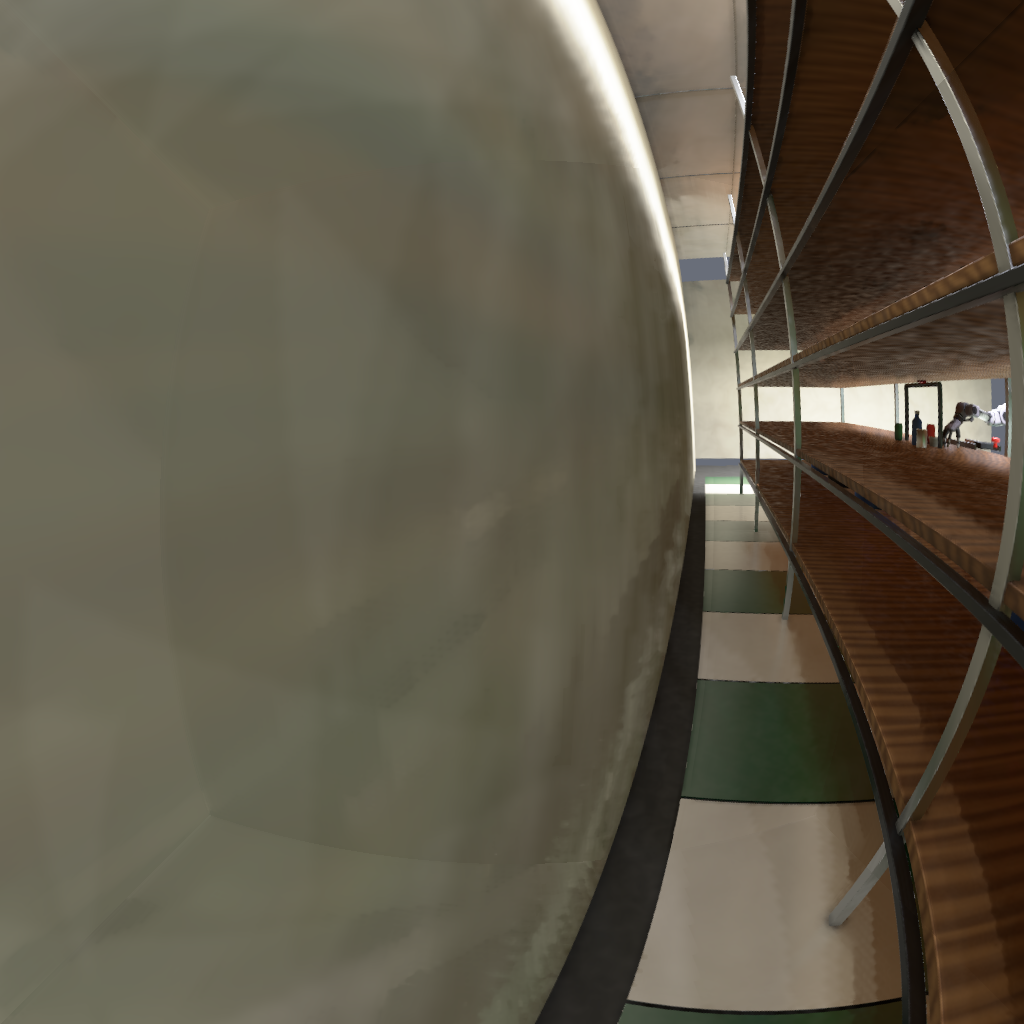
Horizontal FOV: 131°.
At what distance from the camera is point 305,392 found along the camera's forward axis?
0.144 meters

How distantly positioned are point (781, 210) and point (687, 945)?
106.75 inches

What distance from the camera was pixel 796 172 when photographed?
117.1cm

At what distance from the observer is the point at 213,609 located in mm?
111

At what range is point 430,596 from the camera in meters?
0.218

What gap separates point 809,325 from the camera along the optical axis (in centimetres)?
253.8

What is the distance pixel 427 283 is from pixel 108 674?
21.4cm

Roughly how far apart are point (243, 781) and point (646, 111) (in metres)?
3.875

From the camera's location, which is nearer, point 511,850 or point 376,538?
point 376,538

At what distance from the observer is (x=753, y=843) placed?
76.7 centimetres

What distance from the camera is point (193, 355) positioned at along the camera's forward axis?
0.102 m

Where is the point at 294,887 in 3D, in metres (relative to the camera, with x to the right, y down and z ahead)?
(-0.087, 0.150, 0.119)

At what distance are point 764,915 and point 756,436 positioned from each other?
291.2 centimetres

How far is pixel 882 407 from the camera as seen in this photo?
5.982 metres

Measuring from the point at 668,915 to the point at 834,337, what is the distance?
1514mm

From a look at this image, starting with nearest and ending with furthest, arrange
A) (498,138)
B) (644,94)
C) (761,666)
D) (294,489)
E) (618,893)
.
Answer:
(294,489) < (498,138) < (618,893) < (761,666) < (644,94)

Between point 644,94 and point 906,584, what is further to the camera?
point 644,94

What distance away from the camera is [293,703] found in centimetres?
13.7

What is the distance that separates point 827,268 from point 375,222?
1985 mm

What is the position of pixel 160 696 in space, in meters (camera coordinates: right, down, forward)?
(-0.099, 0.052, 0.091)

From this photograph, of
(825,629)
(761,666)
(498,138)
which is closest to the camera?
(498,138)

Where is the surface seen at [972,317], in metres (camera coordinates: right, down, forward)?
(0.828, -0.350, 0.440)

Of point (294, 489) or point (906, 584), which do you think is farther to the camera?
point (906, 584)
